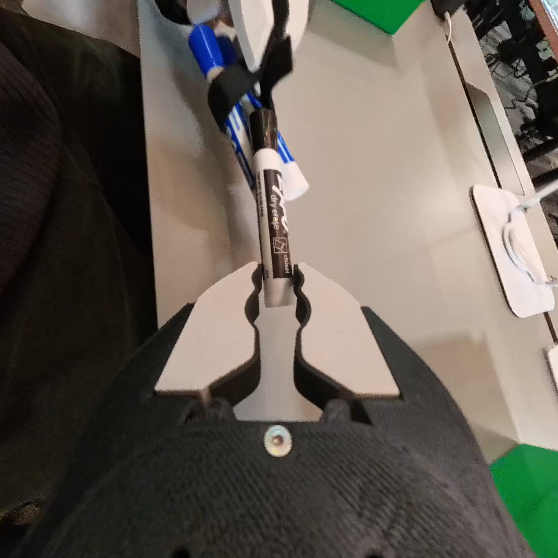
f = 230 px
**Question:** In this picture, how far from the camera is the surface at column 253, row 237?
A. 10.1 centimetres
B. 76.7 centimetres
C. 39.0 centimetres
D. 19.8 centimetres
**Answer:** D. 19.8 centimetres

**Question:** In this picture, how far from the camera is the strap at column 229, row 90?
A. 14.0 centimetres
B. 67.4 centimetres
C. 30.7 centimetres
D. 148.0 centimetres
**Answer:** A. 14.0 centimetres

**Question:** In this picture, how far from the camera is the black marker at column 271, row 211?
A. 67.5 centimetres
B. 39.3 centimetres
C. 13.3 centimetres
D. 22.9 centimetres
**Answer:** C. 13.3 centimetres

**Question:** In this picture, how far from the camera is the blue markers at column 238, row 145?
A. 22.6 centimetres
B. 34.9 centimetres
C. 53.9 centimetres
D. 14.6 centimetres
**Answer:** D. 14.6 centimetres

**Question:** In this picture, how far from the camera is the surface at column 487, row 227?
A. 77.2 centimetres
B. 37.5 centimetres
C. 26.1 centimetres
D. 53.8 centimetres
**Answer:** B. 37.5 centimetres

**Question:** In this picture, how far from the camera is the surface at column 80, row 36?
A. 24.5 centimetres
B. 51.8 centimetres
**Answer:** A. 24.5 centimetres

